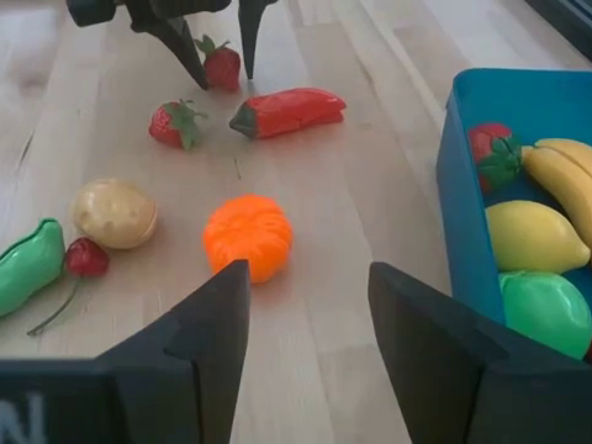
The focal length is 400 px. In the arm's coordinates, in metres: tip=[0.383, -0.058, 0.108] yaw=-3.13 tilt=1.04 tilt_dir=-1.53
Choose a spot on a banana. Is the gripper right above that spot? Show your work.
Banana: pixel (588, 196)
Going straight down, the gripper lands at: (307, 402)
Gap right in the image ≈ 0.167 m
Gap up in the image ≈ 0.099 m
Image right, in the arm's axes = (cos(yaw), sin(yaw)) = (cos(-3.13), sin(-3.13)) = (-1.000, -0.012)
Image up, in the arm's axes = (-sin(yaw), cos(yaw)) = (0.012, -1.000)
Move = gap right × image right + gap up × image up = 0.167 × (-1.000, -0.012) + 0.099 × (0.012, -1.000) = (-0.166, -0.101) m
Goal = tip + move = (0.383, -0.058) + (-0.166, -0.101) = (0.217, -0.159) m
Length of the move = √((-0.166)² + (-0.101)²) = 0.194 m
Lined up (within 0.02 m)? 0.194 ≥ 0.02, so no
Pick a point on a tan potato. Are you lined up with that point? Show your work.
Tan potato: pixel (115, 212)
Going straight down, the gripper lands at: (307, 402)
Gap right in the image ≈ -0.108 m
Gap up in the image ≈ 0.096 m
Image right, in the arm's axes = (cos(yaw), sin(yaw)) = (cos(-3.13), sin(-3.13)) = (-1.000, -0.012)
Image up, in the arm's axes = (-sin(yaw), cos(yaw)) = (0.012, -1.000)
Move = gap right × image right + gap up × image up = -0.108 × (-1.000, -0.012) + 0.096 × (0.012, -1.000) = (0.109, -0.095) m
Goal = tip + move = (0.383, -0.058) + (0.109, -0.095) = (0.492, -0.153) m
Length of the move = √(0.109² + (-0.095)²) = 0.145 m
Lined up (within 0.02 m)? 0.145 ≥ 0.02, so no
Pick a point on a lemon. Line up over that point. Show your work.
Lemon: pixel (533, 234)
Going straight down, the gripper lands at: (307, 402)
Gap right in the image ≈ 0.120 m
Gap up in the image ≈ 0.068 m
Image right, in the arm's axes = (cos(yaw), sin(yaw)) = (cos(-3.13), sin(-3.13)) = (-1.000, -0.012)
Image up, in the arm's axes = (-sin(yaw), cos(yaw)) = (0.012, -1.000)
Move = gap right × image right + gap up × image up = 0.120 × (-1.000, -0.012) + 0.068 × (0.012, -1.000) = (-0.119, -0.069) m
Goal = tip + move = (0.383, -0.058) + (-0.119, -0.069) = (0.264, -0.127) m
Length of the move = √((-0.119)² + (-0.069)²) = 0.138 m
Lined up before moving (within 0.02 m)? 0.138 ≥ 0.02, so no
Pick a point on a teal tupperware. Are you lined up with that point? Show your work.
Teal tupperware: pixel (460, 185)
Going straight down, the gripper lands at: (307, 402)
Gap right in the image ≈ 0.087 m
Gap up in the image ≈ 0.093 m
Image right, in the arm's axes = (cos(yaw), sin(yaw)) = (cos(-3.13), sin(-3.13)) = (-1.000, -0.012)
Image up, in the arm's axes = (-sin(yaw), cos(yaw)) = (0.012, -1.000)
Move = gap right × image right + gap up × image up = 0.087 × (-1.000, -0.012) + 0.093 × (0.012, -1.000) = (-0.086, -0.094) m
Goal = tip + move = (0.383, -0.058) + (-0.086, -0.094) = (0.297, -0.152) m
Length of the move = √((-0.086)² + (-0.094)²) = 0.127 m
Lined up (within 0.02 m)? 0.127 ≥ 0.02, so no
